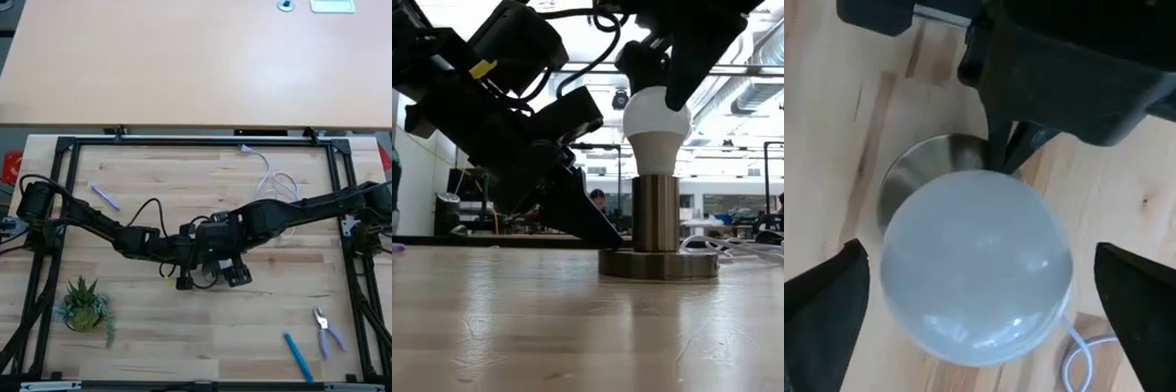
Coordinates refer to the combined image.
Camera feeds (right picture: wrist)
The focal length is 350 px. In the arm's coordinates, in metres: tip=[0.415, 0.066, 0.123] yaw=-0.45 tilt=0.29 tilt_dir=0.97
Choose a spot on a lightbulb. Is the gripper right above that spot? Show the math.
Lightbulb: at (976, 270)
Going straight down, the gripper lands at: (983, 258)
Error right in the image ≈ -0.004 m
Error up in the image ≈ -0.001 m
Image right, in the arm's axes = (cos(yaw), sin(yaw)) = (cos(-0.45), sin(-0.45)) = (0.900, -0.435)
Image up, in the arm's axes = (-sin(yaw), cos(yaw)) = (0.435, 0.900)
Move = error right × image right + error up × image up = -0.004 × (0.900, -0.435) + (-0.001) × (0.435, 0.900) = (-0.004, 0.001) m
New position = tip + move = (0.415, 0.066) + (-0.004, 0.001) = (0.411, 0.067) m
Distance to move = √((-0.004)² + 0.001²) = 0.004 m
Lined up (within 0.02 m)? 0.004 < 0.02, so yes
